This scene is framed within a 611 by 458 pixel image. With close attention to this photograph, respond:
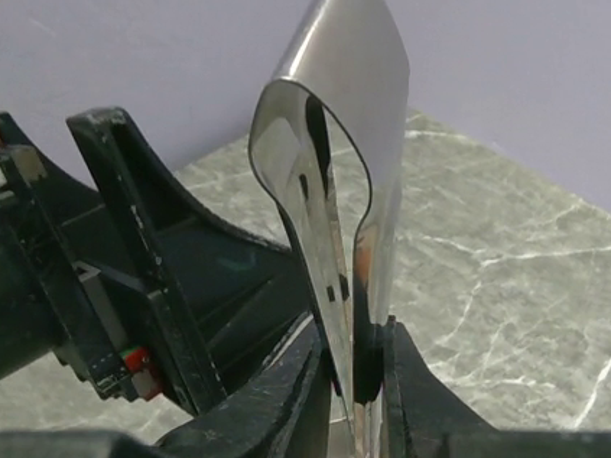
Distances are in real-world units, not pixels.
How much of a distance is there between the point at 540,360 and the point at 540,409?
46 mm

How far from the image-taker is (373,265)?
0.111 m

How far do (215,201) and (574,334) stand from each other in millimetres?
372

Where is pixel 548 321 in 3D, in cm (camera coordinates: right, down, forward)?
(21.3, 8.1, 47.5)

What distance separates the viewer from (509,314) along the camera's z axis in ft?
1.582

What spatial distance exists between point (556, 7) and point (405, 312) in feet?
1.075

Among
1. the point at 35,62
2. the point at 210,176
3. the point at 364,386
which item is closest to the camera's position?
the point at 364,386

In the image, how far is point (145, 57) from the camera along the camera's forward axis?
0.588 meters

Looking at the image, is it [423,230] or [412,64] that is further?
[412,64]

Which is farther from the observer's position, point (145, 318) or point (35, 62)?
point (35, 62)

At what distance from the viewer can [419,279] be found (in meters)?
0.517

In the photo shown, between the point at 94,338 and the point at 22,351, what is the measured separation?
0.073ft

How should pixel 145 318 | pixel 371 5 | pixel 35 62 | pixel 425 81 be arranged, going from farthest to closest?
pixel 425 81, pixel 35 62, pixel 145 318, pixel 371 5

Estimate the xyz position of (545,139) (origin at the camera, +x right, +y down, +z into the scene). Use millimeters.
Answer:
(263, -99, 602)

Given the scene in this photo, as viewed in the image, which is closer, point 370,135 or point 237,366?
point 370,135

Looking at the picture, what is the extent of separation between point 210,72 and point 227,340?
50.2 cm

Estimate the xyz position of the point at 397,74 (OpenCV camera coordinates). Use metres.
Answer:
(0.018, -0.030, 0.109)

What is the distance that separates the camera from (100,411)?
1.438ft

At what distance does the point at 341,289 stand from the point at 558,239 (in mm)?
501

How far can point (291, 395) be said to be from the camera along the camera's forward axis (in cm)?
9.3

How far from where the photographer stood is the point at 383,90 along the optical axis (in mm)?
105

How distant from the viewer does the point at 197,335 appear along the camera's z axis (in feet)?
0.598

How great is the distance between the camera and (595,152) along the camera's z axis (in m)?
0.564
